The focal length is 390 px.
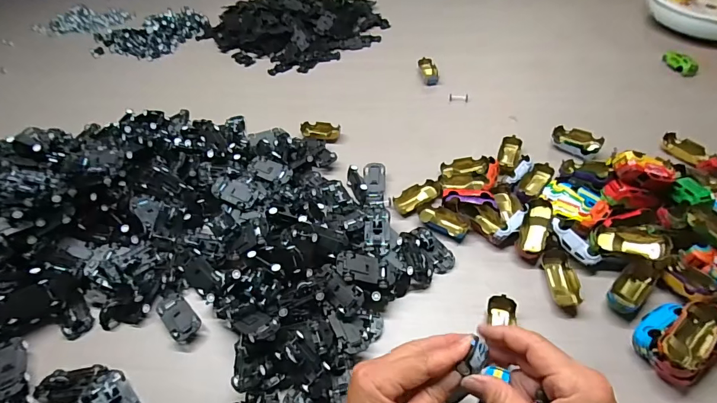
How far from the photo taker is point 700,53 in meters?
0.690

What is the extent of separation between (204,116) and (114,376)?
16.72 inches

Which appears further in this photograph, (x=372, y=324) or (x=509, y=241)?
(x=509, y=241)

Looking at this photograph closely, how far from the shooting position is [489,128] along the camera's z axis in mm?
612

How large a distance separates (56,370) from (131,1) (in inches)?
38.62

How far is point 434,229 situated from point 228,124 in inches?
14.97

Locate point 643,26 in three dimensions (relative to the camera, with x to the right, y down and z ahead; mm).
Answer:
(566, -348, 778)

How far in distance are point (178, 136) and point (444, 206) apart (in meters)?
0.410

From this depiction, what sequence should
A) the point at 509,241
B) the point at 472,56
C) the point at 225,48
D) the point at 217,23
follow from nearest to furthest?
the point at 509,241 < the point at 472,56 < the point at 225,48 < the point at 217,23

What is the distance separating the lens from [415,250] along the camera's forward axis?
0.444 m

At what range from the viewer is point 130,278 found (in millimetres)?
440

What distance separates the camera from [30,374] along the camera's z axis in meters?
0.393

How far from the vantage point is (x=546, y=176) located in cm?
51.6

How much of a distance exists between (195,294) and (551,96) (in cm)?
60.6

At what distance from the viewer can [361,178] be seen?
0.516 meters

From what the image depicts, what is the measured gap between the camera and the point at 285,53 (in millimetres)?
782

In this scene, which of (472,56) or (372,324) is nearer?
(372,324)

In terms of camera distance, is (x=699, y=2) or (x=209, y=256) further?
(x=699, y=2)

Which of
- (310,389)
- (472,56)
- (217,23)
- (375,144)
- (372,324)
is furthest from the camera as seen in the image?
(217,23)

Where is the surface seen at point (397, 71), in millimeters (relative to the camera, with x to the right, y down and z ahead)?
(74, -245, 738)

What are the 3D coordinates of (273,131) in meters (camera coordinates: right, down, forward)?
(-0.132, -0.108, 0.605)

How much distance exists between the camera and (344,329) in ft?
1.256

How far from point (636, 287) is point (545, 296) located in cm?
9.6
